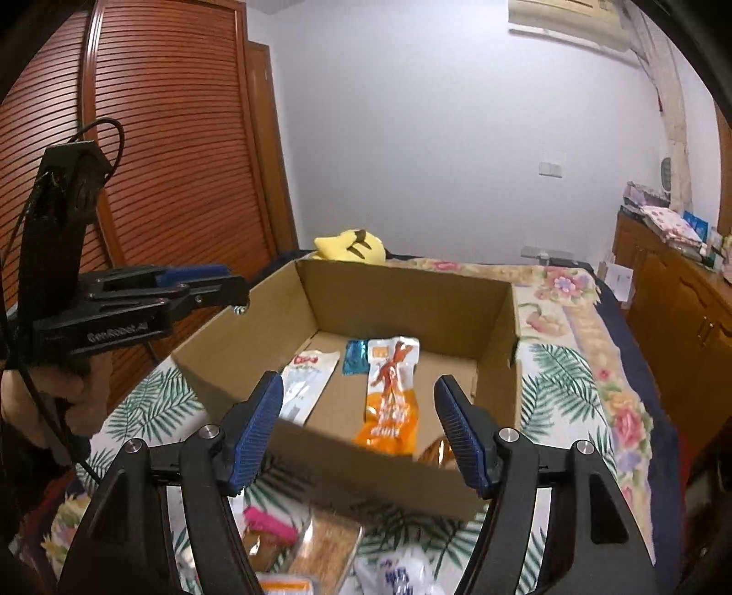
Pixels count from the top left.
The segment joining the open cardboard box at pixel (403, 293) and the spot at pixel (139, 157) has a length of 852 mm.
The segment joining the long orange-and-white snack packet at pixel (391, 394) and the yellow plush toy at pixel (350, 245) has a length of 825 mm.
The segment joining the small teal packet at pixel (355, 357) and the slatted wooden wardrobe at pixel (160, 137) has a length of 892 mm.
The segment joining the pink packet at pixel (270, 522) and the white packet at pixel (304, 385) has a length of 179 mm.
The segment joining the spot at pixel (328, 338) and the spot at pixel (407, 425) has a length of 206 mm.
